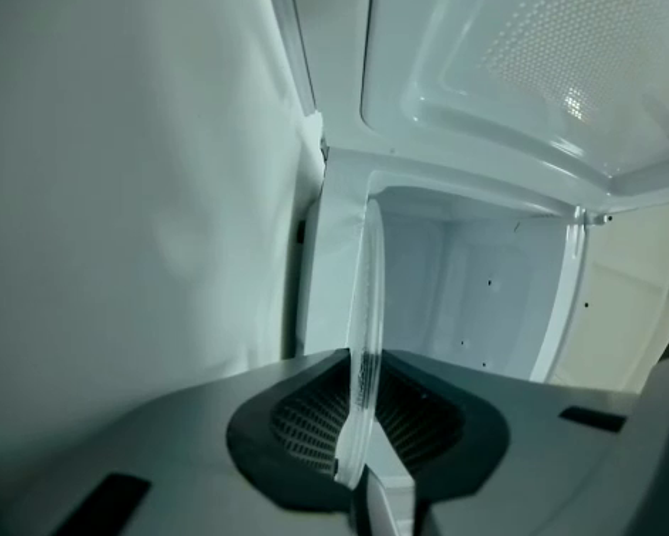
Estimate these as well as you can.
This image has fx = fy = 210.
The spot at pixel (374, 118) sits 0.077 m from the camera.
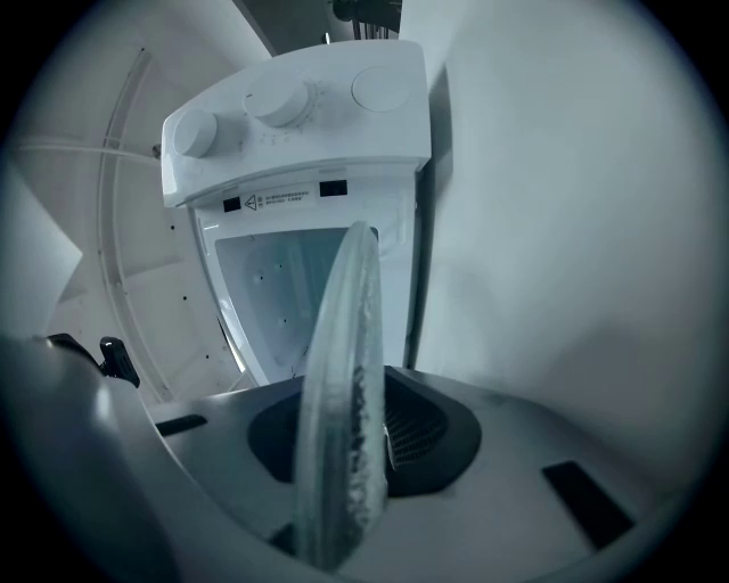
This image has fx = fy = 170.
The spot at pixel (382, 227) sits 0.132 m from the camera.
